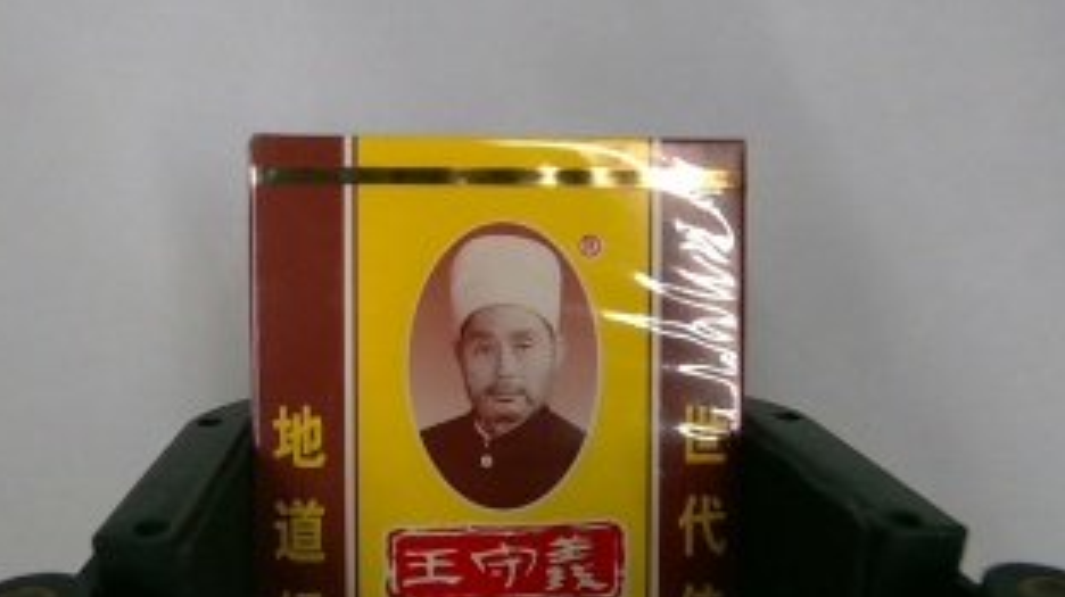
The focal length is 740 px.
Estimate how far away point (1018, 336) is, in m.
0.127
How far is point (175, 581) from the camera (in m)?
0.066
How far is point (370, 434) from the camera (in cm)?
8.5
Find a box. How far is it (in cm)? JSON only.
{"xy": [496, 274], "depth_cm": 8.3}
